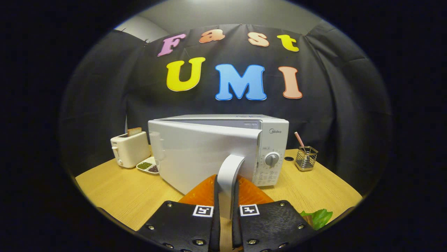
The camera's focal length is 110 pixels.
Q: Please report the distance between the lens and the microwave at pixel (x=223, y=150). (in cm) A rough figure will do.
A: 14 cm
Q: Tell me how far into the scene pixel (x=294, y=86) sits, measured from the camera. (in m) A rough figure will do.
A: 0.64 m
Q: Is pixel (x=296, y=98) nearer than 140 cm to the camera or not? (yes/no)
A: yes
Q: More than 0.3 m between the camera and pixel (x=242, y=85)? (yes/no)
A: yes
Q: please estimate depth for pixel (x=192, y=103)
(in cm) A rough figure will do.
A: 71 cm
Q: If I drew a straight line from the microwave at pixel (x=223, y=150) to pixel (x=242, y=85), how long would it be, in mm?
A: 645 mm
